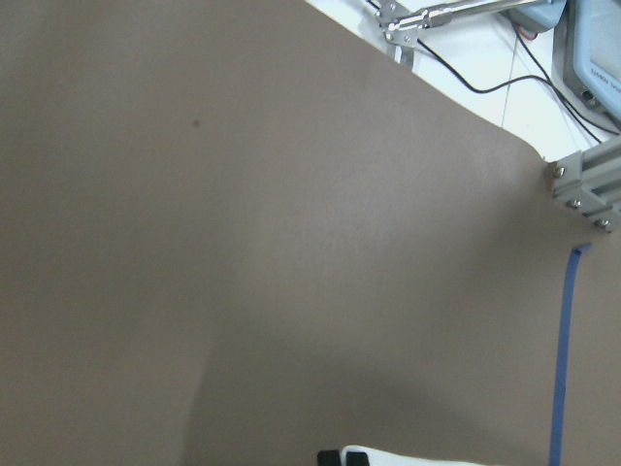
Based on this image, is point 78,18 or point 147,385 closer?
point 147,385

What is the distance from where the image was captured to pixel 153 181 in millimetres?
219

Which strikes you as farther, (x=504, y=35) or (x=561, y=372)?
(x=504, y=35)

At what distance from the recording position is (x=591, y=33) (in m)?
0.591

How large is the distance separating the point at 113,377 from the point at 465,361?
0.193 m

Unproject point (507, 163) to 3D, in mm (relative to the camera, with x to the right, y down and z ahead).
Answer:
(144, -53, 331)

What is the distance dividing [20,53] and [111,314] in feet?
0.420

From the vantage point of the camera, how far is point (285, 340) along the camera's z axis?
226mm

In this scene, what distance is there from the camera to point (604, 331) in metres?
0.330

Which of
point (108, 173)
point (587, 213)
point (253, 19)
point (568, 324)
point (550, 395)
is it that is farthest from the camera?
point (587, 213)

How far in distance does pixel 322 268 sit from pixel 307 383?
0.060 m

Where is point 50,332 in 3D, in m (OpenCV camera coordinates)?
(-0.106, 0.040, 0.184)

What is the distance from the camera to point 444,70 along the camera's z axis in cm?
49.6

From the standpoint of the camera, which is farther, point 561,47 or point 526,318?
point 561,47

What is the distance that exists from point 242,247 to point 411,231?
4.30 inches

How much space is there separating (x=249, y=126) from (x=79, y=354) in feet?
0.462

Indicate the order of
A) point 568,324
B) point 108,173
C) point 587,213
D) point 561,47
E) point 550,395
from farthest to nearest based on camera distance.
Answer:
1. point 561,47
2. point 587,213
3. point 568,324
4. point 550,395
5. point 108,173

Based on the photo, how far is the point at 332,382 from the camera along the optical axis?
0.753 feet

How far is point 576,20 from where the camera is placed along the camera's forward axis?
0.596 meters

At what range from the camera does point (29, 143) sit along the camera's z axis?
7.86 inches

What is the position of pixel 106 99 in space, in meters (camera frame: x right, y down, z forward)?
(-0.100, -0.066, 0.219)

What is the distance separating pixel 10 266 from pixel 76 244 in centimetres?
2.6

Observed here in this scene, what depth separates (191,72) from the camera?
24.3 cm
